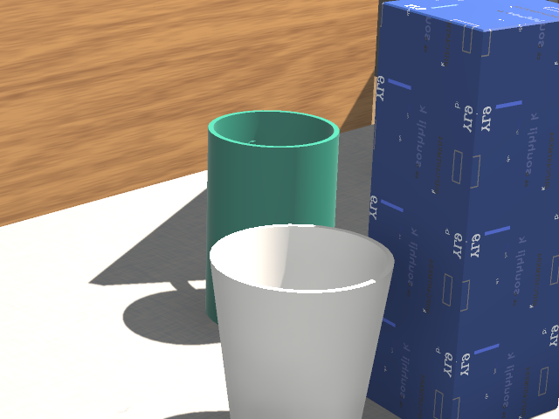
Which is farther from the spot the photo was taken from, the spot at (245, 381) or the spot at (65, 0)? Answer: The spot at (65, 0)
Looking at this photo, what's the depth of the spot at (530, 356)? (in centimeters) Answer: 69.8 cm
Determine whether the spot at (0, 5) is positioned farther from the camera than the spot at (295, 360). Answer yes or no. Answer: Yes
